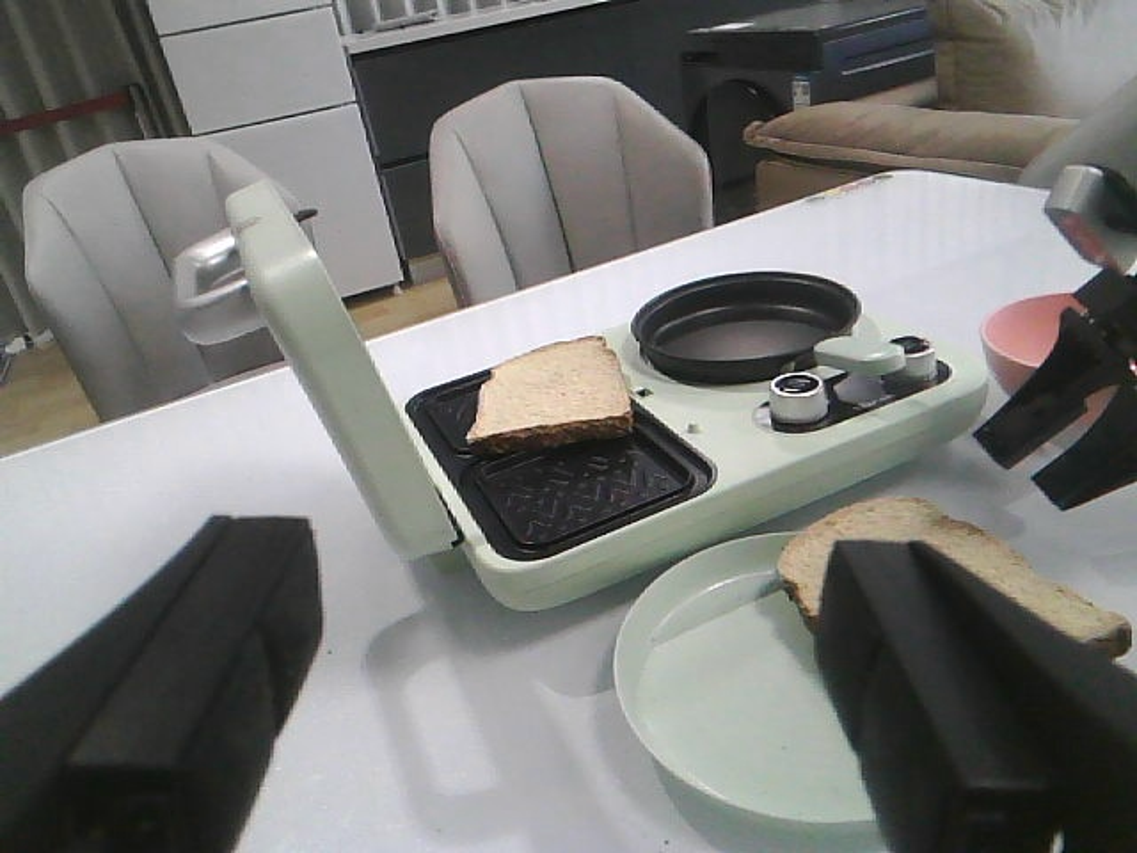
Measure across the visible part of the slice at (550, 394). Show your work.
Real size ≈ 10.1 cm
Edges: (478, 406), (624, 383)
Apparent size = √((624 − 478)² + (406 − 383)²) = 148 px
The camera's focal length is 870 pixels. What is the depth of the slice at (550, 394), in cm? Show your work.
Distance from the camera = focal length × real size ÷ apparent size = 870 × 10.1 ÷ 148 = 59.4 cm
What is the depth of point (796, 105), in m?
2.11
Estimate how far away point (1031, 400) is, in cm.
41.8
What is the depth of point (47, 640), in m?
0.56
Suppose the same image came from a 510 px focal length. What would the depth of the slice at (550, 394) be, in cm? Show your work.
Distance from the camera = focal length × real size ÷ apparent size = 510 × 10.1 ÷ 148 = 34.8 cm
